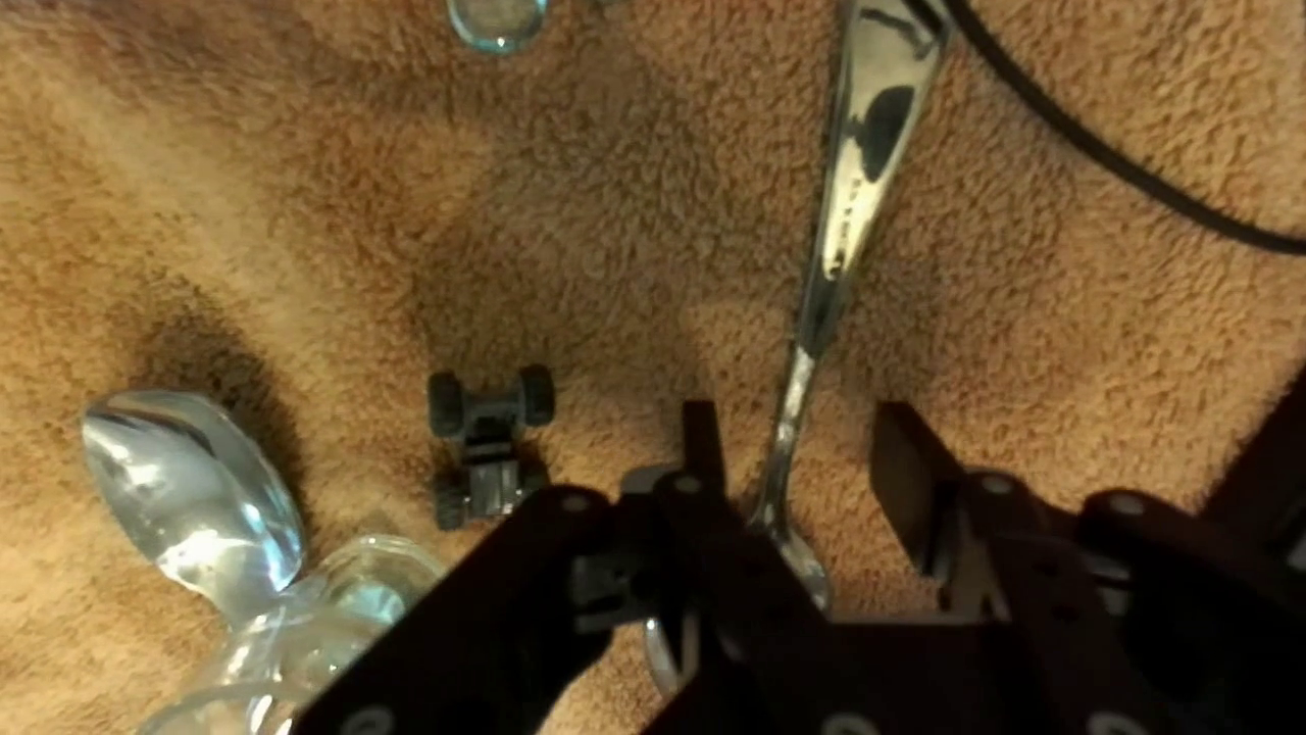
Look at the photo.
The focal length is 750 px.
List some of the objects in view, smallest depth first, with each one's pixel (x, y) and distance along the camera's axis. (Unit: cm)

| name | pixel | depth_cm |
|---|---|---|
| metal spoon | [892, 50] | 14.6 |
| metal spoon | [187, 487] | 15.4 |
| brown towel | [294, 214] | 15.4 |
| small toy car chassis | [494, 473] | 16.4 |

